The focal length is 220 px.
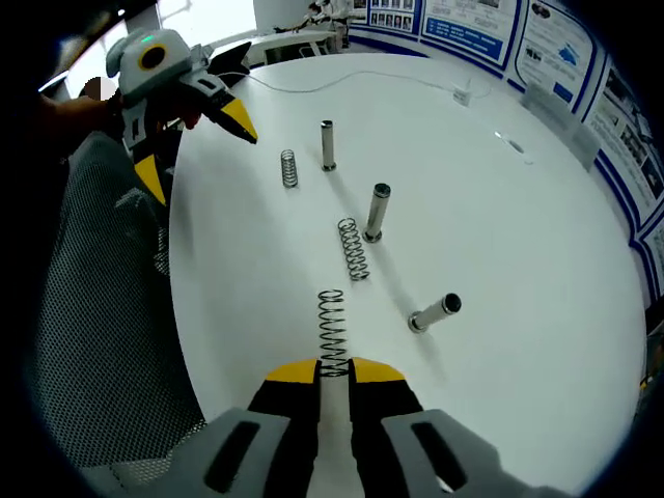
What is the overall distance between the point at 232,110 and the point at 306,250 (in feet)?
0.459

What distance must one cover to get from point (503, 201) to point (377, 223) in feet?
0.639

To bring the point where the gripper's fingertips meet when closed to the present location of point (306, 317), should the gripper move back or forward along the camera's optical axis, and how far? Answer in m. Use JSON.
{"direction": "forward", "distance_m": 0.033}

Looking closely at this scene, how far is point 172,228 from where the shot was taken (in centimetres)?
19.8

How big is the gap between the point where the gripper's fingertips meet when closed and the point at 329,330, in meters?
0.031

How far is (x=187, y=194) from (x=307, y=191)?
0.516 ft

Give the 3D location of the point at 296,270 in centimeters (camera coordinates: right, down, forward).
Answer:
(-3.2, 1.1, 17.5)

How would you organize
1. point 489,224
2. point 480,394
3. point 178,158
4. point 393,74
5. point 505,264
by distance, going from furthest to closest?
point 393,74 > point 178,158 > point 489,224 > point 505,264 > point 480,394

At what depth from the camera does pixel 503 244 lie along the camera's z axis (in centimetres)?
18.6

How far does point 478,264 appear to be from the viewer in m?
0.176

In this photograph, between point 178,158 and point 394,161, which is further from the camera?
point 178,158

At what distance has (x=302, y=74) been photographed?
411 millimetres

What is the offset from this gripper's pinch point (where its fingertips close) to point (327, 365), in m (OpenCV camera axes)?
(-0.010, 0.015, 0.016)

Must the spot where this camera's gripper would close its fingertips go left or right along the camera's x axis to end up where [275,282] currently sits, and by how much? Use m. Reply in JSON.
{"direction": "left", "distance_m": 0.052}

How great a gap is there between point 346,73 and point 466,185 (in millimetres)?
439

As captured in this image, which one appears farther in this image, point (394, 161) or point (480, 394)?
point (394, 161)

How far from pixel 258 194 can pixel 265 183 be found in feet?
0.057

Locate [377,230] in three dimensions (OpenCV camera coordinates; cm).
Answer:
(3.3, -2.1, 17.3)

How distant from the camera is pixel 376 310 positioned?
16.0cm

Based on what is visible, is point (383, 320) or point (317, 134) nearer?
point (383, 320)

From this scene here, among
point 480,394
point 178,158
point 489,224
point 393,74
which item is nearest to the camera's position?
point 480,394

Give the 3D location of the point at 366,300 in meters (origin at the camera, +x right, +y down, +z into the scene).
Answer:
(0.023, 0.033, 0.164)

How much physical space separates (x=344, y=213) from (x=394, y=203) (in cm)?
5.1

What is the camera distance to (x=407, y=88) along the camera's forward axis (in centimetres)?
36.4

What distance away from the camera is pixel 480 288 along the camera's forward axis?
0.165 m

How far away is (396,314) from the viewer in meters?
0.158

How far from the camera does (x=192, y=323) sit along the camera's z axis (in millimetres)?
153
